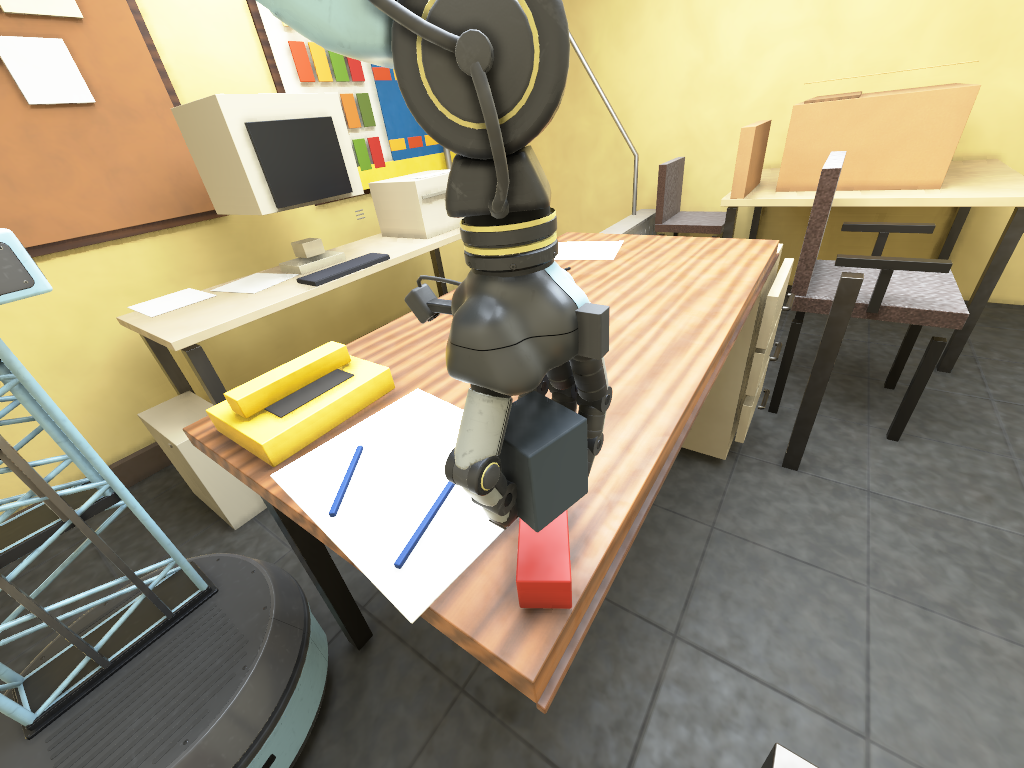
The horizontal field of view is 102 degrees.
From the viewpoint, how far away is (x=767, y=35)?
241.4 centimetres

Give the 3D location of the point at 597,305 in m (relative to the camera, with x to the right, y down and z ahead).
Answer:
(0.052, -0.048, 0.254)

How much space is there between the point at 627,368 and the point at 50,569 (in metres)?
2.15

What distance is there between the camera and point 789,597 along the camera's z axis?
1146mm

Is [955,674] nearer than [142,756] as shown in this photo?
No

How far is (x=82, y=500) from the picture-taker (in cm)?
80.6

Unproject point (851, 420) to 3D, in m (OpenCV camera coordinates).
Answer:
(1.398, 0.150, 1.715)

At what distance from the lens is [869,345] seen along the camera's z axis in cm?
218.0

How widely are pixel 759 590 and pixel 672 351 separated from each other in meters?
0.85

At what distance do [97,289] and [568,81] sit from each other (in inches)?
125.11

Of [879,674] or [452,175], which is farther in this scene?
[879,674]

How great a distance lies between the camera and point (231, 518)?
1.55 metres

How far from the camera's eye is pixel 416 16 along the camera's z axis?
0.17 m

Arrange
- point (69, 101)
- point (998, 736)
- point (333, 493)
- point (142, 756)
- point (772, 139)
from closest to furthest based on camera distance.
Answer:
point (333, 493) → point (142, 756) → point (998, 736) → point (69, 101) → point (772, 139)

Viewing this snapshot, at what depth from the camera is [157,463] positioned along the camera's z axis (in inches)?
75.61

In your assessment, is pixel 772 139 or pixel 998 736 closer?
pixel 998 736

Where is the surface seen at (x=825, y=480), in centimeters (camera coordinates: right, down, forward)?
(110.7, 34.1, 147.0)

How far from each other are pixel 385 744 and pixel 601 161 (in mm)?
3612

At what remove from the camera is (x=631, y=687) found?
1.01m

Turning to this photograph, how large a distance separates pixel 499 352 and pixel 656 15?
3.48m

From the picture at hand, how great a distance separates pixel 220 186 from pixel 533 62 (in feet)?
5.94

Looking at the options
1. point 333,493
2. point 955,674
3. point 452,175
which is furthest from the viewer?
point 955,674

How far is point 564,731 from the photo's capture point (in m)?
0.95
